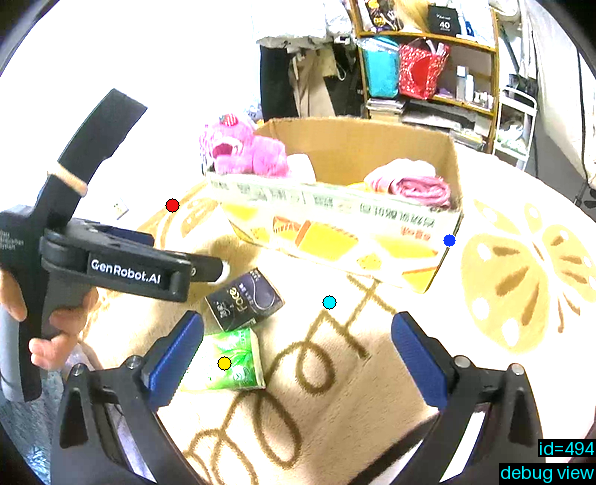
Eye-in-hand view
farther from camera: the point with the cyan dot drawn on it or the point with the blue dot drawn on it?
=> point with the cyan dot drawn on it
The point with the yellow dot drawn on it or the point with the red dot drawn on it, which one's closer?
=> point with the yellow dot drawn on it
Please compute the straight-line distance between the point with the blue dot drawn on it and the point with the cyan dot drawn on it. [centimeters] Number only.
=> 12.7
